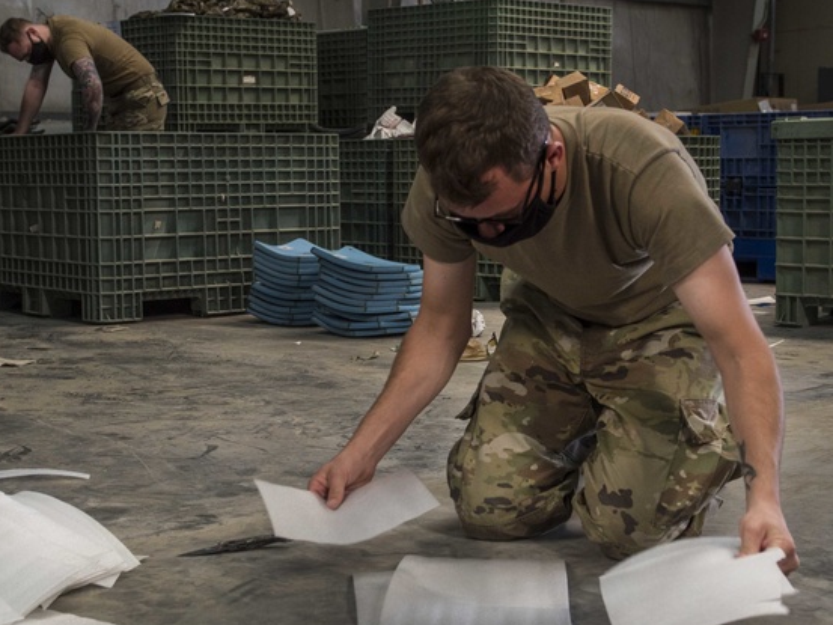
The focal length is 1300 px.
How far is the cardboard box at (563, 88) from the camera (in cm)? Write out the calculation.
Endpoints: (534, 92), (598, 94)
Actual size ≈ 43.6 cm
Size in pixels = sqrt((598 - 534)^2 + (94 - 92)^2) = 64 px
Distance = focal length * actual size / size in pixels = 1300 * 43.6 / 64 = 885.6 cm
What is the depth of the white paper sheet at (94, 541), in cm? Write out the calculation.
Endpoints: (11, 496), (138, 565)
Actual size ≈ 33.4 cm
Size in pixels = sqrt((138 - 11)^2 + (565 - 496)^2) = 145 px
Distance = focal length * actual size / size in pixels = 1300 * 33.4 / 145 = 299.4 cm
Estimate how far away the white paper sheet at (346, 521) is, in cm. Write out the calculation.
Endpoints: (267, 517), (439, 503)
Actual size ≈ 37.6 cm
Size in pixels = sqrt((439 - 267)^2 + (517 - 503)^2) = 173 px
Distance = focal length * actual size / size in pixels = 1300 * 37.6 / 173 = 282.5 cm
